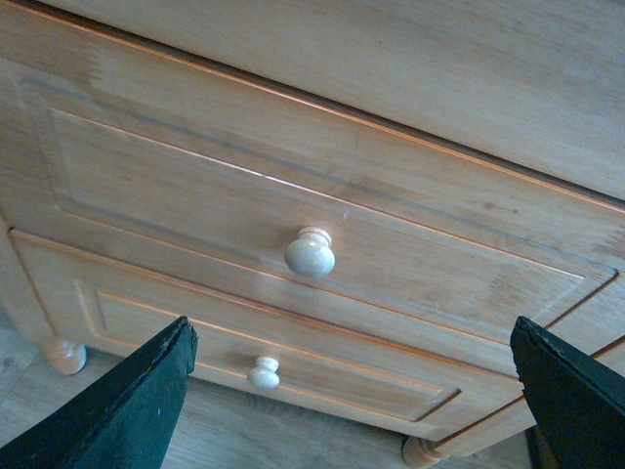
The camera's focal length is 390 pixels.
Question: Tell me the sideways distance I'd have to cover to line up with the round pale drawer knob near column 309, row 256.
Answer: left by 1.0 centimetres

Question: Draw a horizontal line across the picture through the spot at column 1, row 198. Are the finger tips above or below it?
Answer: below

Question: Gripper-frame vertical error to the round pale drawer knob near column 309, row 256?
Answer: down by 3.1 centimetres

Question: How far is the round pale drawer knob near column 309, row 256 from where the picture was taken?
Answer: approximately 18.8 centimetres

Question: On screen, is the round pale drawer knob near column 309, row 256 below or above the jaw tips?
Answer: above

